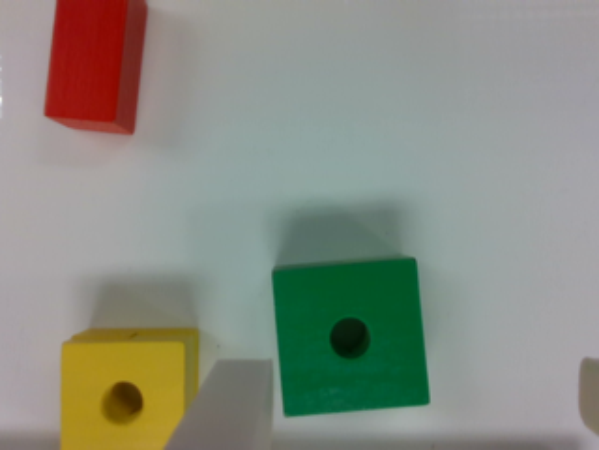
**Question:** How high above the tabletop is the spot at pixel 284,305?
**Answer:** 2.9 centimeters.

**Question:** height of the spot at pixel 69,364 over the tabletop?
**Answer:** 2.9 centimeters.

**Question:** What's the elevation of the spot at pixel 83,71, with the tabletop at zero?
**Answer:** 2.6 centimeters.

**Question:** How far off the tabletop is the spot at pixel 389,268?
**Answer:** 2.9 centimeters.

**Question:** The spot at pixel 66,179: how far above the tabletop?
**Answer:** 0.0 centimeters.

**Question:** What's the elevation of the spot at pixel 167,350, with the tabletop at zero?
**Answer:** 2.9 centimeters.

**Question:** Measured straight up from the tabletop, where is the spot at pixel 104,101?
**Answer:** 2.6 centimeters.

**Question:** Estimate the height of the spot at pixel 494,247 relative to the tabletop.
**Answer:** 0.0 centimeters.

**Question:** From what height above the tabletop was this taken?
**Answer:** 25.0 centimeters.

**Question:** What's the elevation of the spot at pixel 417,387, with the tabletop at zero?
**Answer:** 2.9 centimeters.

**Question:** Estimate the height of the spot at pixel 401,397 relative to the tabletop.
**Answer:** 2.9 centimeters.

